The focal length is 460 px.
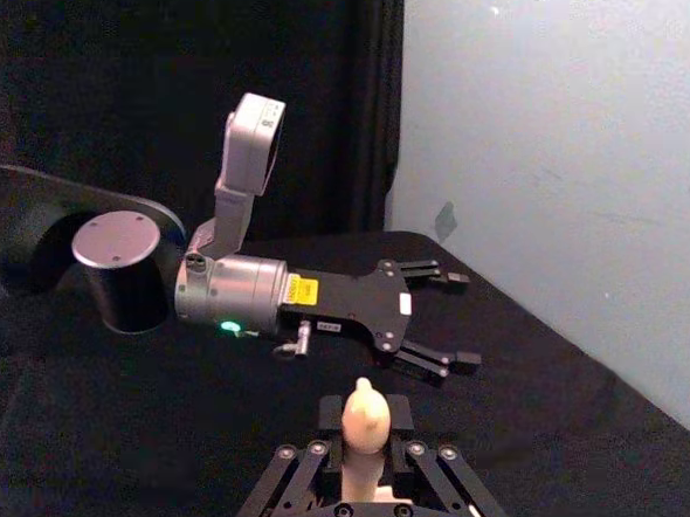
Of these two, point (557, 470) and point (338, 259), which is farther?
point (338, 259)

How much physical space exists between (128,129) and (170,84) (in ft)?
0.356

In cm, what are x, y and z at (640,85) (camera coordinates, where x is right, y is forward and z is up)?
(28.9, 45.0, 16.9)

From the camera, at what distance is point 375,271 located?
0.369 m

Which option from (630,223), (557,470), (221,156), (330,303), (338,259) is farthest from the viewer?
(221,156)

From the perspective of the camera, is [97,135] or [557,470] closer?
[557,470]

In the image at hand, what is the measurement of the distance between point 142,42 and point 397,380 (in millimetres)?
694

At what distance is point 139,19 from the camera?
756mm

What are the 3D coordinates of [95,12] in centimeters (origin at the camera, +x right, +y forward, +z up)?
(-39.8, 73.0, 39.3)

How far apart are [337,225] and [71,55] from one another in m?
0.573

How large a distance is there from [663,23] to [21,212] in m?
0.563

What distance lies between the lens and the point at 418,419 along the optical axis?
16.62 inches

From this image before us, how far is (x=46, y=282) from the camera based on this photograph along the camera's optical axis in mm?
350

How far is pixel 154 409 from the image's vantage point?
40.7 centimetres

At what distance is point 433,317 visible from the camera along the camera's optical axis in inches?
23.51

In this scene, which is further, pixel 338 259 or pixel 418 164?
pixel 418 164

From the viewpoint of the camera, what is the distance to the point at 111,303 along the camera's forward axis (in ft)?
1.084

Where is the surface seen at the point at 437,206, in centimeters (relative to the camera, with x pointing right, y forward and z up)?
(16.6, 82.3, 9.2)

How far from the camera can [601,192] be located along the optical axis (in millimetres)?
502

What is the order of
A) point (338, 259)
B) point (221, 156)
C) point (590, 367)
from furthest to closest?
point (221, 156)
point (338, 259)
point (590, 367)

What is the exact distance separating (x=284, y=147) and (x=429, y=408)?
64.0 centimetres

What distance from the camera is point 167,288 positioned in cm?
33.9

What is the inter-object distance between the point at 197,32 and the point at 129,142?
22.6 cm
